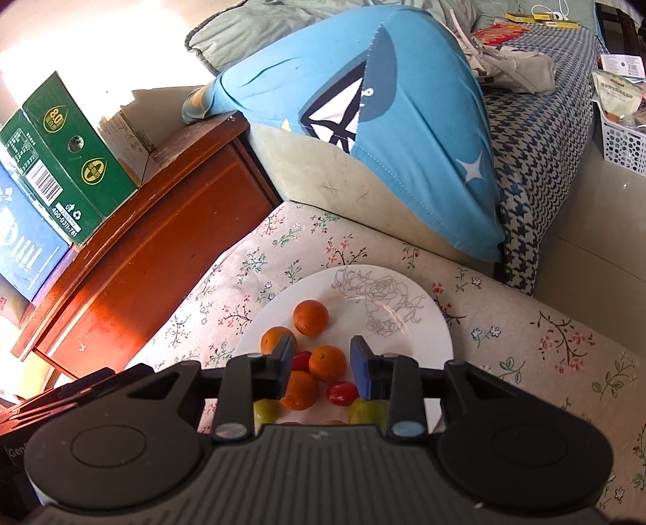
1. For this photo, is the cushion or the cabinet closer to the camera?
the cushion
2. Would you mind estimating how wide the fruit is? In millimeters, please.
33 millimeters
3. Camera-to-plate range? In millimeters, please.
216 millimeters
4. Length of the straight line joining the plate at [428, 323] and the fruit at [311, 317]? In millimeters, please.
97 millimeters
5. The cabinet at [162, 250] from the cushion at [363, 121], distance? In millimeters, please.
312 millimeters
